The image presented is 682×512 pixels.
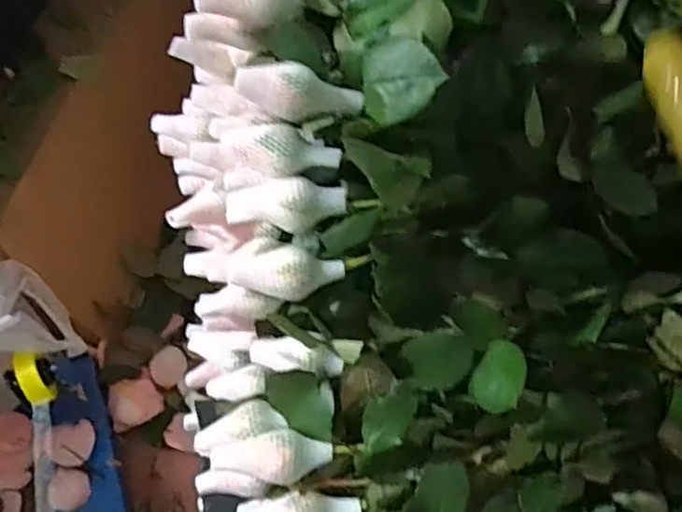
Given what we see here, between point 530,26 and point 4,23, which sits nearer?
point 530,26

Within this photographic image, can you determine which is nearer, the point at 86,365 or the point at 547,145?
the point at 547,145

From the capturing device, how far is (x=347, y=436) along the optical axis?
0.463 meters

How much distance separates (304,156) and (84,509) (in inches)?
15.54

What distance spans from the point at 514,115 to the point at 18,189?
0.428 m

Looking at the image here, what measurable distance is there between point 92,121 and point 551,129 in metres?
0.469

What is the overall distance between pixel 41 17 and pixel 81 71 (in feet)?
0.260

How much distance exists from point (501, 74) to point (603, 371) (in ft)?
0.698

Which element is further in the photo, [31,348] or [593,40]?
[31,348]

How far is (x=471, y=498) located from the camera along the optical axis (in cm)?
46.8

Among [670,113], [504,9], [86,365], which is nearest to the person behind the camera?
[670,113]

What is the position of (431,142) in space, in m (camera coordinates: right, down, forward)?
(0.058, -0.073, 0.421)

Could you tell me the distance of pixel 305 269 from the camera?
46.9cm

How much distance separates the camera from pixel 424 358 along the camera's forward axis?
45.3 cm

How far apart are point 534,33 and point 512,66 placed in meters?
0.041

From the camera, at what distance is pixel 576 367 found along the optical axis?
0.449 m

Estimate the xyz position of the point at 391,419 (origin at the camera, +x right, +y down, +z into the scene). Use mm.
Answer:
(34, 110, 442)

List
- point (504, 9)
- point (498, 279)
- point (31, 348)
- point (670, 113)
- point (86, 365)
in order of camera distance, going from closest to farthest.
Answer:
1. point (670, 113)
2. point (504, 9)
3. point (498, 279)
4. point (31, 348)
5. point (86, 365)

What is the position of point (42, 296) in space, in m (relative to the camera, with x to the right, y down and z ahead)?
(-0.281, 0.038, 0.619)

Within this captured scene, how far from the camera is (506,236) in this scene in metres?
0.453

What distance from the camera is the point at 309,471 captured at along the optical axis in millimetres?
459

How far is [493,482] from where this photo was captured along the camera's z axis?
0.469 meters

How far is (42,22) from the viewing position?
2.258ft
